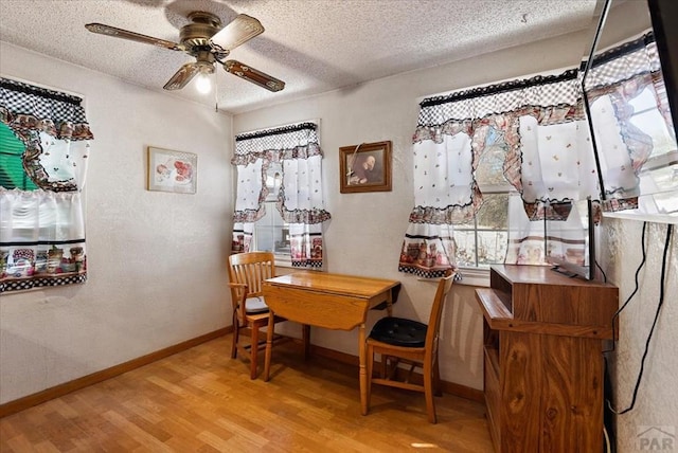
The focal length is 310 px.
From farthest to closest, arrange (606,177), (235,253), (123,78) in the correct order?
(235,253) > (123,78) > (606,177)

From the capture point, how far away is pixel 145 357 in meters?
2.65

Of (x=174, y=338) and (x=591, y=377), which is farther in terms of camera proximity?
(x=174, y=338)

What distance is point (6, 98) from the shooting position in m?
1.94

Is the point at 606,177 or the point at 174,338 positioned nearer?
the point at 606,177

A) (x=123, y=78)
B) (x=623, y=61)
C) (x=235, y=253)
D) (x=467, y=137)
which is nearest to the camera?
(x=623, y=61)

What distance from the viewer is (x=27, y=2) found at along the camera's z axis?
157 cm

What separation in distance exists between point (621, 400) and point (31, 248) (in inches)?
130

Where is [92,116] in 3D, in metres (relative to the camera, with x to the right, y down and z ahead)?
(-1.83, -0.82, 2.34)

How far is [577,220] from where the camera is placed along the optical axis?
1549 mm

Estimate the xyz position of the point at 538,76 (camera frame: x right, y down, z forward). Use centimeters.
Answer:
(119, -89, 187)

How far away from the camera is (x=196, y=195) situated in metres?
3.06

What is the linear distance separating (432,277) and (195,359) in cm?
213

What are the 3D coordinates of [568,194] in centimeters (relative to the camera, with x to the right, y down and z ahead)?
(131, -18, 180)

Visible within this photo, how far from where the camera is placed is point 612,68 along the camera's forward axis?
0.97m

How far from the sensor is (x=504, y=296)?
1.73m

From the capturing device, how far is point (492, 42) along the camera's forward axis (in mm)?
1974

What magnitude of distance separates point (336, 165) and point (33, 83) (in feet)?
6.95

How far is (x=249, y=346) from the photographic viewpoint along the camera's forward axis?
291 cm

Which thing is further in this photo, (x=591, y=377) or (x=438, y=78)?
(x=438, y=78)

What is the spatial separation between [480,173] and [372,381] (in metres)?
1.55

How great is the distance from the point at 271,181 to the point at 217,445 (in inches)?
84.5

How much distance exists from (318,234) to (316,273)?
0.34 metres
